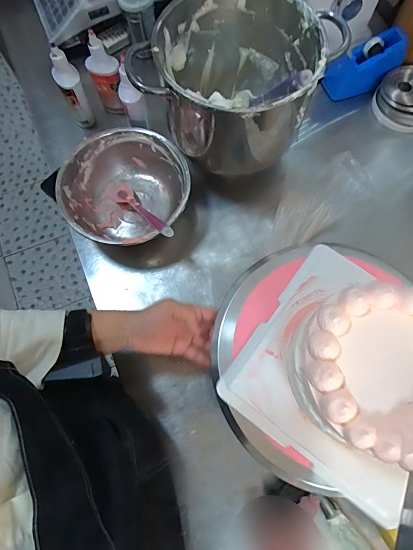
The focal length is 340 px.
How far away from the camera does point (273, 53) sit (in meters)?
0.560

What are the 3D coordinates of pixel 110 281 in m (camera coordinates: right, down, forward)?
(-0.164, 0.011, 0.581)

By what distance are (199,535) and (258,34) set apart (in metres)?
0.764

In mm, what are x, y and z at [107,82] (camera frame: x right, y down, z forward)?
(-178, -346, 607)

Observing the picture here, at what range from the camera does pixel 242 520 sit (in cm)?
47.9

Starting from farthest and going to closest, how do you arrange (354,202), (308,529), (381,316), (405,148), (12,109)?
1. (12,109)
2. (405,148)
3. (354,202)
4. (308,529)
5. (381,316)

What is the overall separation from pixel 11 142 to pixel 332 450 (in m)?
1.736

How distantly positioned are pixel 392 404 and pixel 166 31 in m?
0.543

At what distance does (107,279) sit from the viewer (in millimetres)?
582

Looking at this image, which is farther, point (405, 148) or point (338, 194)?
point (405, 148)

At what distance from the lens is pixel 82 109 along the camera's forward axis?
622 mm

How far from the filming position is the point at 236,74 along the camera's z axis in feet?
1.993

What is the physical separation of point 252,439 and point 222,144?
0.421m

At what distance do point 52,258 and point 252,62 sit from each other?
111.3 centimetres

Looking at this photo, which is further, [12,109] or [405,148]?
[12,109]

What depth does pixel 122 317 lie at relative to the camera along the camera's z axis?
0.420 metres

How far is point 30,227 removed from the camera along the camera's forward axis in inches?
56.63

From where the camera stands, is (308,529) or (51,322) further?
(308,529)

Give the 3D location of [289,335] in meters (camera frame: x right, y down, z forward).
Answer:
(0.098, 0.071, 0.399)

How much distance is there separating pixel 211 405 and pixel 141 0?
0.736 meters

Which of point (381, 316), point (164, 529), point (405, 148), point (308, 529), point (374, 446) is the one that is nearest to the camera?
point (374, 446)

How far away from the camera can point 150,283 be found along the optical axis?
57.7 cm

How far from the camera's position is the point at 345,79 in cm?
65.0
